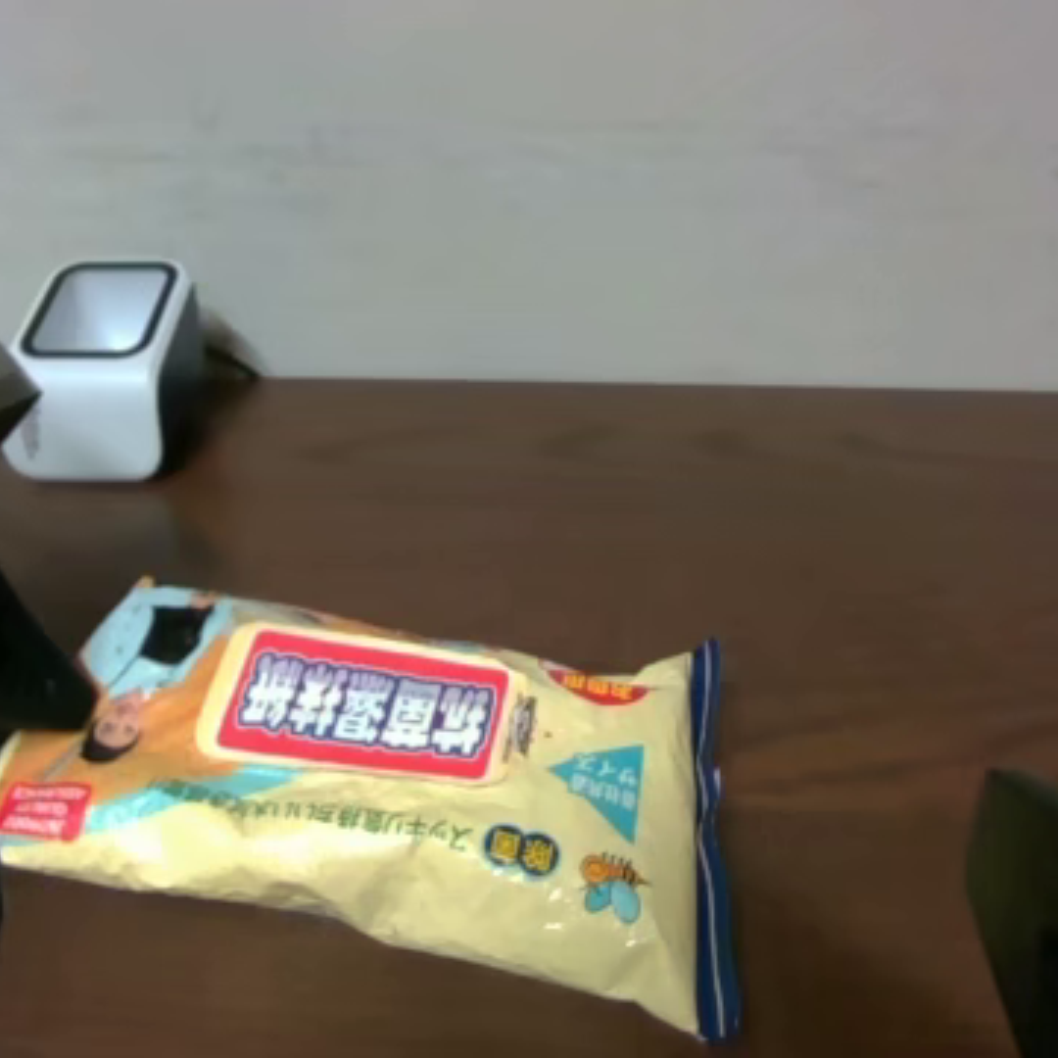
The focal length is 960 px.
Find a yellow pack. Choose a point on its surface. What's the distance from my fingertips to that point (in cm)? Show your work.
Where the fingertips would meet: at (456, 875), depth ~ 9.5 cm
Yellow pack: at (445, 792), depth ~ 25.6 cm
Forward = object depth - fingertip depth = 25.6 - 9.5 = 16.1 cm
Right of the fingertips ~ -0.3 cm
Down from the fingertips ~ 3.7 cm
Distance = sqrt(forward**2 + right**2 + down**2) = sqrt(16.1**2 + (-0.3)**2 + 3.7**2) = 16.5 cm
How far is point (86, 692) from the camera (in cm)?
28.7
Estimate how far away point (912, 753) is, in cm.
32.1
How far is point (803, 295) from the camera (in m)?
0.556
